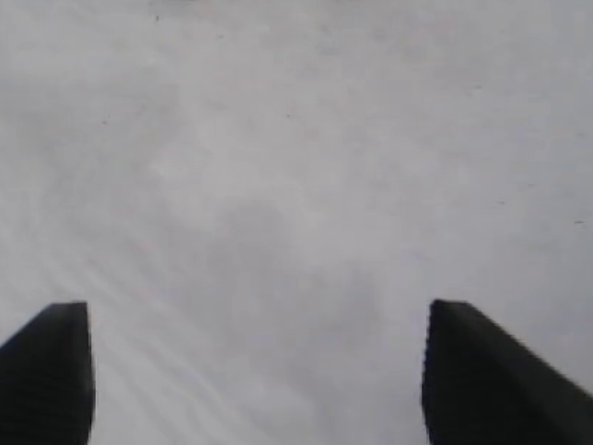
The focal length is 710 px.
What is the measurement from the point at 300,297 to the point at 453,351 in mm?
177

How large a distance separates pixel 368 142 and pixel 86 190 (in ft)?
0.393

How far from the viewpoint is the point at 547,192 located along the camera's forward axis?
0.306m

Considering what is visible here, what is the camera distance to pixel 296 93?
0.309 m

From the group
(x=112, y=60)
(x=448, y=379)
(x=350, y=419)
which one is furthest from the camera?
(x=112, y=60)

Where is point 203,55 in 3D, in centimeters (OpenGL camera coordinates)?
(-4.1, 7.4, -31.0)

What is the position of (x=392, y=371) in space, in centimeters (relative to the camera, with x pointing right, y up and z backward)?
(3.6, -5.6, -27.8)

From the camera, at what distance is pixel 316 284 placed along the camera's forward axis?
0.285 m

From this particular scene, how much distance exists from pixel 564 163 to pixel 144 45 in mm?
188

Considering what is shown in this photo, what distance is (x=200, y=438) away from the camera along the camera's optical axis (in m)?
0.265

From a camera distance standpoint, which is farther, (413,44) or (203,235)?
(413,44)

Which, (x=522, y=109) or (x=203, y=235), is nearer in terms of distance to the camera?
(x=203, y=235)

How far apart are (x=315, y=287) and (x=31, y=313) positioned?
0.110 metres

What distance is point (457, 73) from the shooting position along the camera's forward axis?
32.0 centimetres

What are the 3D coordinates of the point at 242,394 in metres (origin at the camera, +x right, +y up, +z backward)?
(-0.020, -0.064, -0.271)

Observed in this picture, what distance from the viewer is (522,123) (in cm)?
31.5

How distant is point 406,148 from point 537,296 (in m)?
0.078

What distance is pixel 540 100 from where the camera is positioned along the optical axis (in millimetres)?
319

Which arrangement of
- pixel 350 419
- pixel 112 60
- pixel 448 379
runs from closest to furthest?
pixel 448 379
pixel 350 419
pixel 112 60

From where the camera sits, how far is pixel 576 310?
292 millimetres

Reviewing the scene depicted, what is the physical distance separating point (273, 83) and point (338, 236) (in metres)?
0.074

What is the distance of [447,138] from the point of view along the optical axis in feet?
1.015
